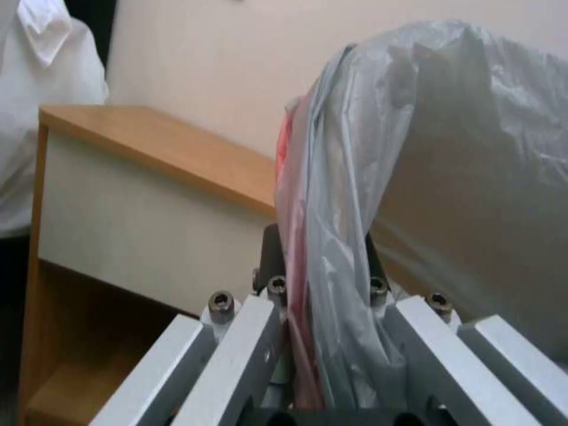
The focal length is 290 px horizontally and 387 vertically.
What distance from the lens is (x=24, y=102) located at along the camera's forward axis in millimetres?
420

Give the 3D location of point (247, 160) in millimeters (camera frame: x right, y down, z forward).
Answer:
(-73, -80, 577)

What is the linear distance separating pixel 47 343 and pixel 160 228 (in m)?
0.296

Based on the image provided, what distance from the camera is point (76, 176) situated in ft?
1.211

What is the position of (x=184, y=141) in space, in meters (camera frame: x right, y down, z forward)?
(-0.172, -0.096, 0.504)

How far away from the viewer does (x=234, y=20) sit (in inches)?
25.48

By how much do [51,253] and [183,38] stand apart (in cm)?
43.6

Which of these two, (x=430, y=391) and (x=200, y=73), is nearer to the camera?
(x=430, y=391)

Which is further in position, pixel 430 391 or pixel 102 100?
pixel 102 100

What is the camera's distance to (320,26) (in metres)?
0.647

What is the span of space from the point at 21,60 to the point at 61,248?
0.704ft

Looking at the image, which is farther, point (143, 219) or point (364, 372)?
point (143, 219)

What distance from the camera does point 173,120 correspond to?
25.70 inches

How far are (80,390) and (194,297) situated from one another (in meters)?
0.328

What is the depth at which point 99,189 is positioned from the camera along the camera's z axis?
371 millimetres

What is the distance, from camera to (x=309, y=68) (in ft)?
2.190

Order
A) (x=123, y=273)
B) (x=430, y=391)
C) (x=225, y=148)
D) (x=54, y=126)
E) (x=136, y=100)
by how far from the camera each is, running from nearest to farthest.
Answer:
(x=430, y=391)
(x=54, y=126)
(x=123, y=273)
(x=225, y=148)
(x=136, y=100)

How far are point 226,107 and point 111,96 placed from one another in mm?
277

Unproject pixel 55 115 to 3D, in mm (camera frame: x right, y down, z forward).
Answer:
(-273, -89, 345)

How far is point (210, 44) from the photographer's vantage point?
2.163ft

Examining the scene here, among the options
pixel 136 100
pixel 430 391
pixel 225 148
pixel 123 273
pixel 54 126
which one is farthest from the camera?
pixel 136 100

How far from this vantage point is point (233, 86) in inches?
26.74

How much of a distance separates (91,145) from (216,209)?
0.163 meters
